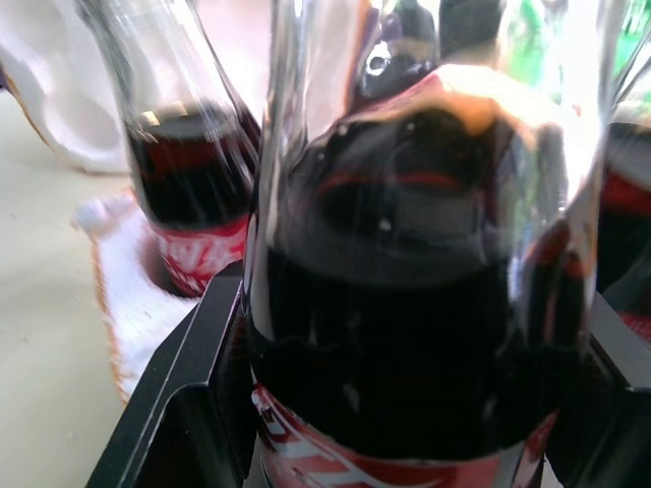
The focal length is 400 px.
Tell me the distance from the camera to the spot at pixel <268, 461>. Answer in millimetres. Leave out the unit.

68

How long would a straight line from the spot at pixel <253, 447> to the spot at pixel <268, 461> be in millimetres? Leave out the unit.

4

Estimate the camera's range to the spot at pixel <140, 175>. Answer in millimetres. Leave out the unit.

136

30 mm — is the spot at pixel <634, 343> closer than that to the camera? Answer yes or no.

No

What's the range from the camera to the spot at pixel <253, 447> in millimetres? Leave out the unit.

66

How far into the scene is the spot at pixel <599, 344>, counting from the camera in millimetres? Leave out the unit.

62

